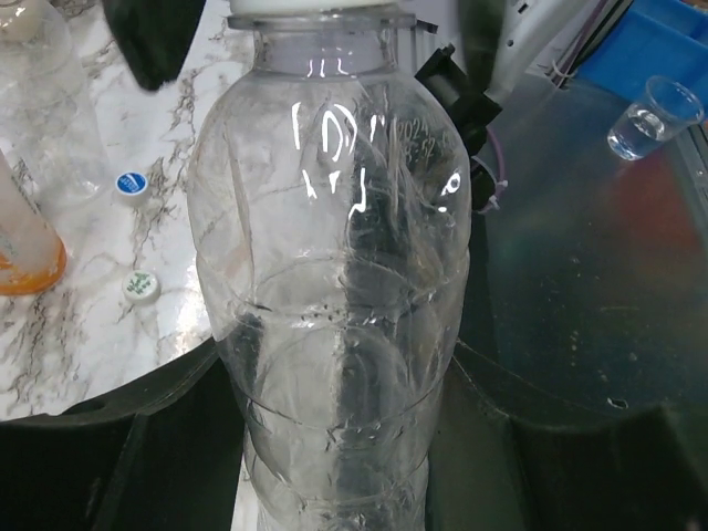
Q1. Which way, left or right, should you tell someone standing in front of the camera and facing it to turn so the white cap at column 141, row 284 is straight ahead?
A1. right

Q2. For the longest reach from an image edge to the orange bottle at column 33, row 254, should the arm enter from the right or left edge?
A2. right

